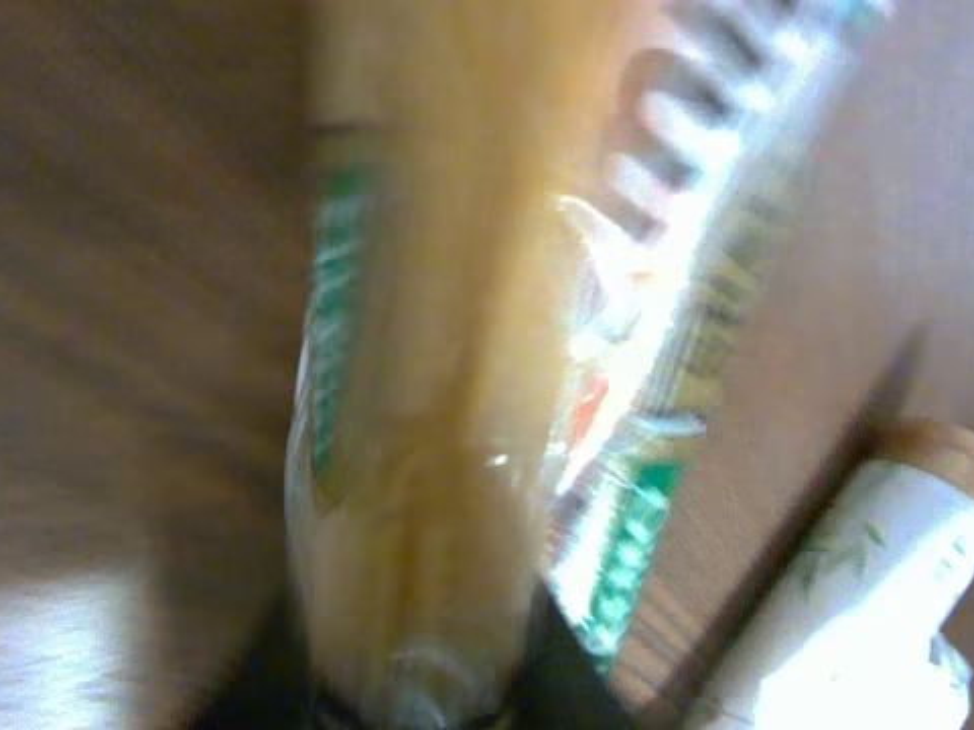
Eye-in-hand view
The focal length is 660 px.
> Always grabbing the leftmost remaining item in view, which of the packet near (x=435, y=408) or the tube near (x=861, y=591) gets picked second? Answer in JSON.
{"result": "the tube"}
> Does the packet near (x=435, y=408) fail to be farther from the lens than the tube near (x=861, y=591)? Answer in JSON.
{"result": "yes"}
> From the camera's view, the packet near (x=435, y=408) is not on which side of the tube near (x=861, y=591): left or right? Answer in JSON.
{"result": "right"}
